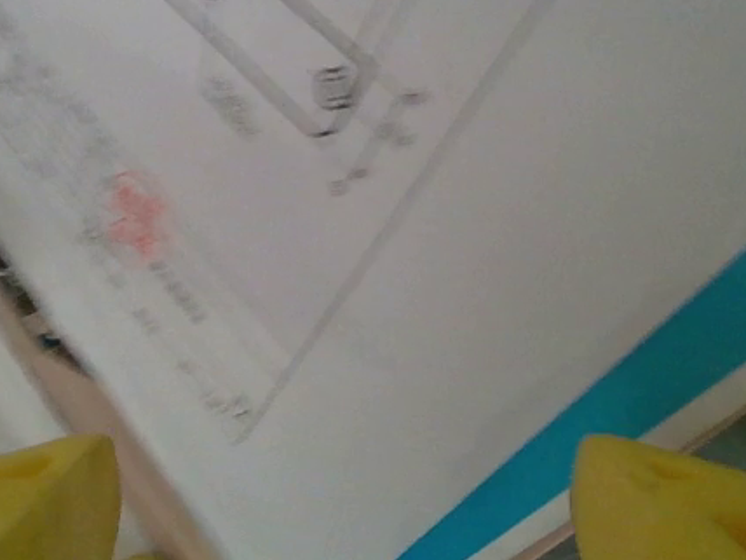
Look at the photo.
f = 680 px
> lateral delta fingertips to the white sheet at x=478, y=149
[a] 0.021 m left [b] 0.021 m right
b
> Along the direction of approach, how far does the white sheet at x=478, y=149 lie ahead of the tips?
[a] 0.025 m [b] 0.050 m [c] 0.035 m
c
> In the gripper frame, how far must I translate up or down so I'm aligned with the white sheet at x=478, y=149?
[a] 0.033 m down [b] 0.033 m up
b
